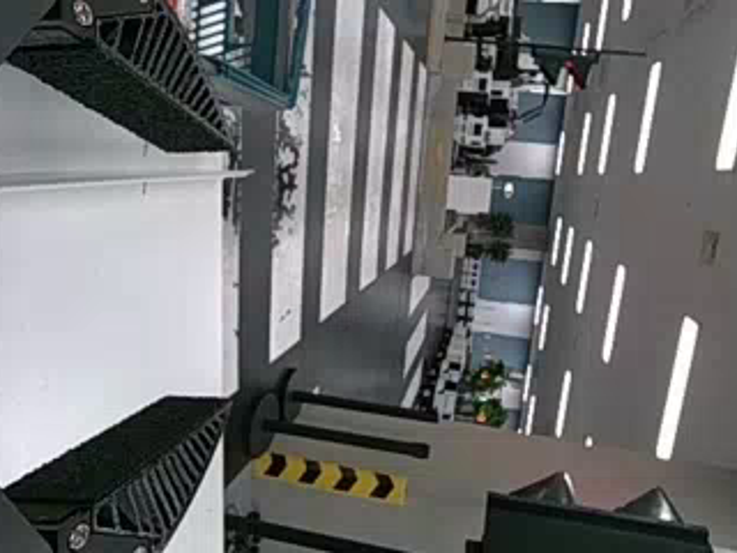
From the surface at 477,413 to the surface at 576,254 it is 3.75 m.
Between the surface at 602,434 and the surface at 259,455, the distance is 4.79 m.
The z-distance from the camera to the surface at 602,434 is 5.84 m.
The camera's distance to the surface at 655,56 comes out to 5.55 m.
